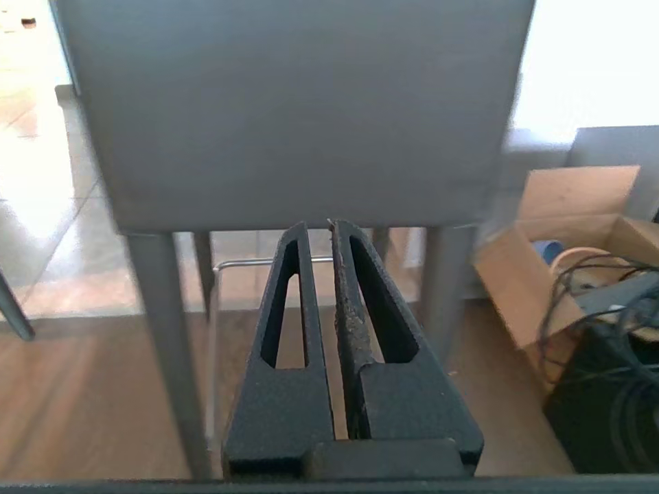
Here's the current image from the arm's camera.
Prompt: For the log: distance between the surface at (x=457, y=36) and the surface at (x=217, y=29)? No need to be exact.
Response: 18 centimeters

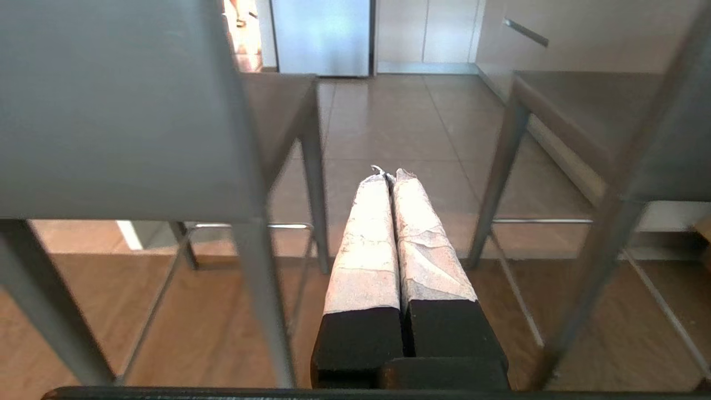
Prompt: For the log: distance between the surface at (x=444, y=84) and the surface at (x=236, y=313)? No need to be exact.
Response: 192 centimeters

